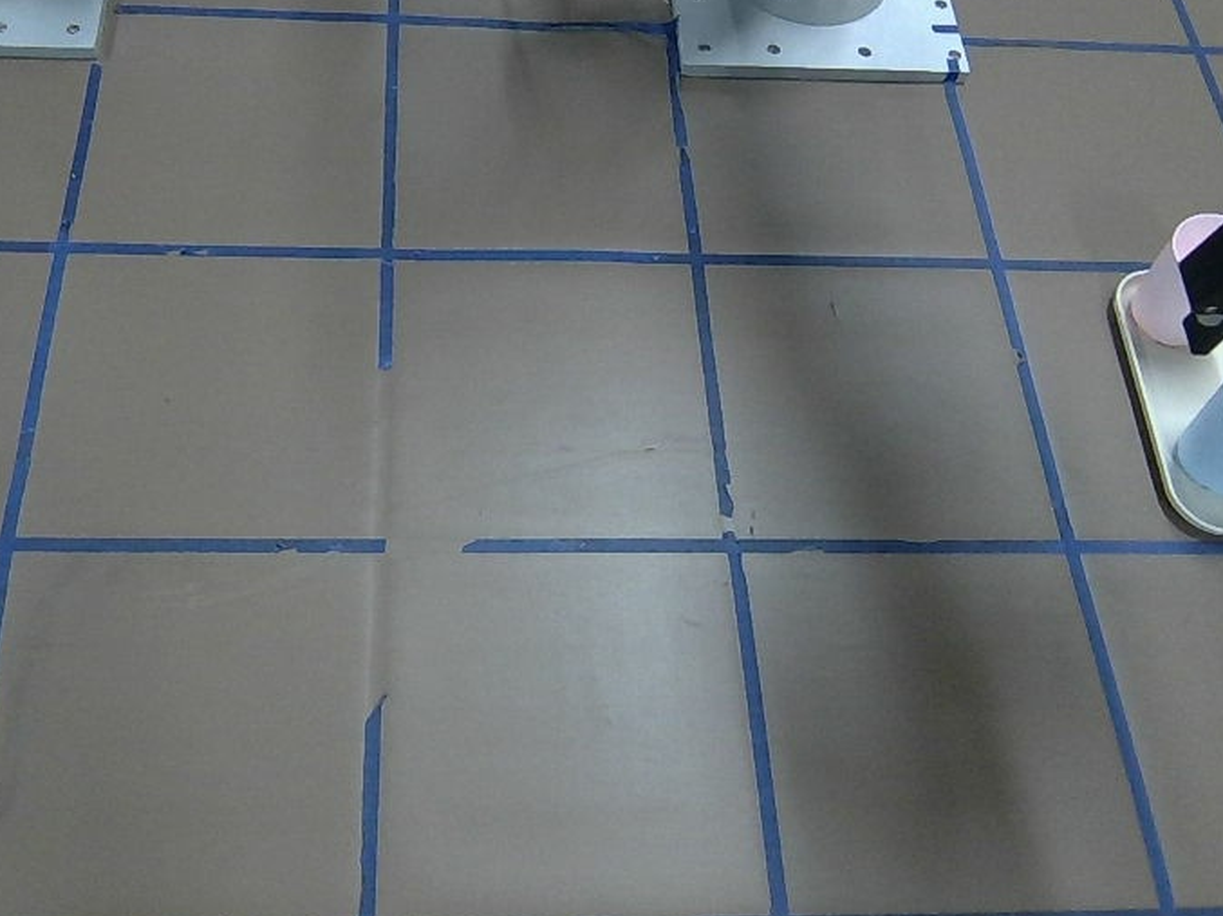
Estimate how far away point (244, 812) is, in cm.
76.6
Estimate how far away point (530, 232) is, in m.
0.991
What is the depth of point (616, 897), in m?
0.748
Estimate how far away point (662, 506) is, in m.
0.877
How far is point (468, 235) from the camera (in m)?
0.983
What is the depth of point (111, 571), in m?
0.833
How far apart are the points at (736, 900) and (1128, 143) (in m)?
0.707
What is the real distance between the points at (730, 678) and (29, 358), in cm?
54.0
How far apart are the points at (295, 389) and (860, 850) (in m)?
0.480
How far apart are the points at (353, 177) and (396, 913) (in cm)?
54.1
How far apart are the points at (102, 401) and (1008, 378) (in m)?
0.667
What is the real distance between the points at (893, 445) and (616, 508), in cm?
21.2
